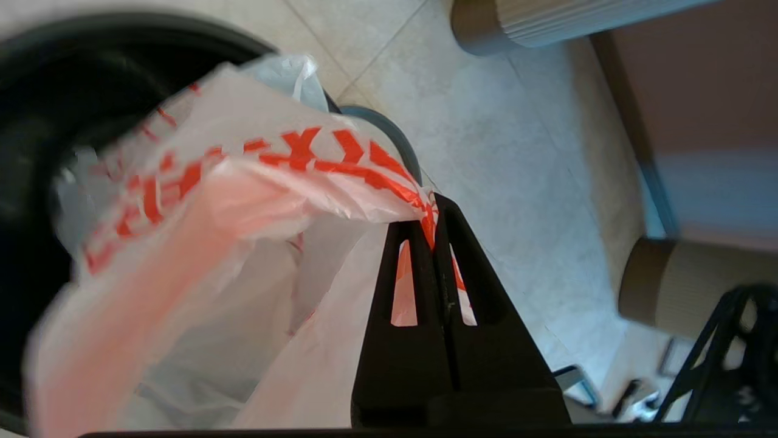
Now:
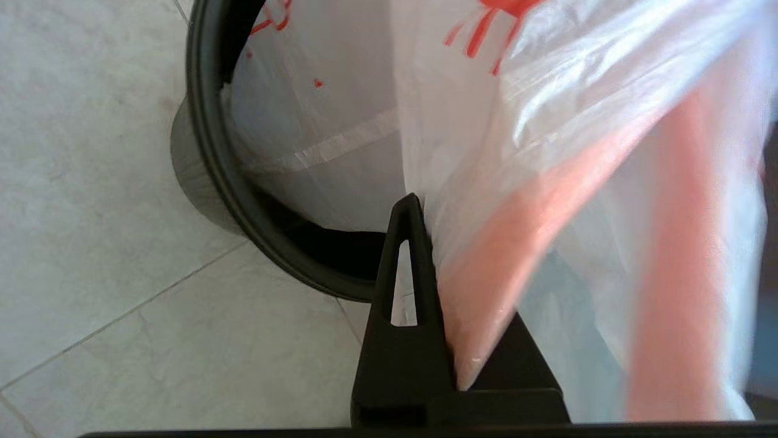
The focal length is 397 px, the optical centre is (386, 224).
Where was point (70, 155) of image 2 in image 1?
out of view
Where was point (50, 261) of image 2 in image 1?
out of view
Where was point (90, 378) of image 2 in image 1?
out of view
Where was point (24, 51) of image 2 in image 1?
out of view
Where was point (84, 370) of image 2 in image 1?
out of view
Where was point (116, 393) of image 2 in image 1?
out of view
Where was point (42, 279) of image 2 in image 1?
out of view
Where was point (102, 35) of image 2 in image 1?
out of view
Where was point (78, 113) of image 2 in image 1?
out of view
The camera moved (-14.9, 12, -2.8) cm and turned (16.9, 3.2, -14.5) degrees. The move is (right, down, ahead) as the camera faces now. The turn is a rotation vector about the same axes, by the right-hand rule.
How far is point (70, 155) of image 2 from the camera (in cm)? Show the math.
Same point in image 1: out of view, so can't triangulate
Depth by eye ≈ 35.9 cm
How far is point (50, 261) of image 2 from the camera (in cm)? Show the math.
Same point in image 1: out of view, so can't triangulate
Depth by eye ≈ 35.2 cm
